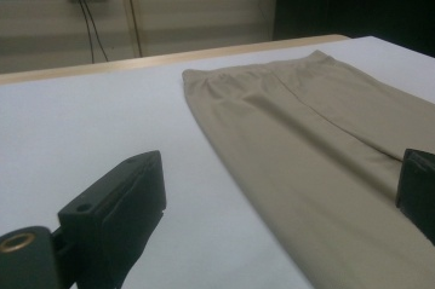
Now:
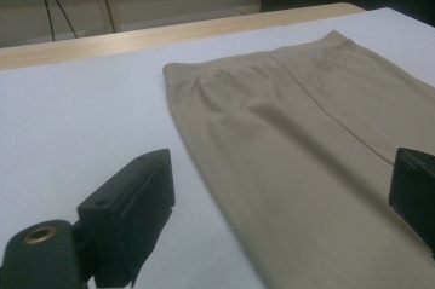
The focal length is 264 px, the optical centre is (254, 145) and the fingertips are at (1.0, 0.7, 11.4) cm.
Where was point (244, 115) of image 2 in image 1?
[239, 101]
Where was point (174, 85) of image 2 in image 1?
[189, 83]
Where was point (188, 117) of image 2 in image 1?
[198, 102]
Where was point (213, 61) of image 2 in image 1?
[220, 69]
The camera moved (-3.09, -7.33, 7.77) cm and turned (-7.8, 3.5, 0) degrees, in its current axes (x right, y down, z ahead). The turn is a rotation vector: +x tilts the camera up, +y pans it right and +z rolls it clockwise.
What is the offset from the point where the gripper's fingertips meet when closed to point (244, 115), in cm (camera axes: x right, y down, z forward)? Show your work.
Match in image 1: (239, 101)
Lens distortion: small
Without the rotation = (239, 101) rotated by (7.8, -3.5, 0) degrees = (222, 63)
Shift in y = 63 − 115 = -52 px
Pixels from centre = 63 − 145 = -82 px
Depth = (focal length × move down − pixels from centre × move ahead) / shift = (264 × (-7.33) − (-82) × 7.77) / (-52) = (-1935.12 − (-637.14)) / (-52) = -1297.98 / (-52) = 25.0 cm
Right of the camera = (x − centre x) × depth / focal length = (244 − 254) × 25.0 / 264 = -0.9 cm
Down from the camera = (y − centre y) × depth / focal length = (115 − 145) × 25.0 / 264 = -2.8 cm
Offset = (right, down, depth) − fingertips = (-0.9, -2.8, 25.0) − (1.0, 0.7, 11.4) = (-1.9, -3.5, 13.6) cm
Is that point where the fingertips would close? no
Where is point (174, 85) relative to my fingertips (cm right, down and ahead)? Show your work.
Match in image 1: (189, 83)
Lens distortion: small
Without the rotation = (189, 83) rotated by (7.8, -3.5, 0) degrees = (168, 42)
Shift in y = 42 − 85 = -43 px
Pixels from centre = 42 − 145 = -103 px
Depth = (focal length × move down − pixels from centre × move ahead) / shift = (264 × (-7.33) − (-103) × 7.77) / (-43) = (-1935.12 − (-800.31)) / (-43) = -1134.81 / (-43) = 26.4 cm
Right of the camera = (x − centre x) × depth / focal length = (174 − 254) × 26.4 / 264 = -8.0 cm
Down from the camera = (y − centre y) × depth / focal length = (85 − 145) × 26.4 / 264 = -6.0 cm
Offset = (right, down, depth) − fingertips = (-8.0, -6.0, 26.4) − (1.0, 0.7, 11.4) = (-9.0, -6.7, 15.0) cm
Is that point where the fingertips would close? no
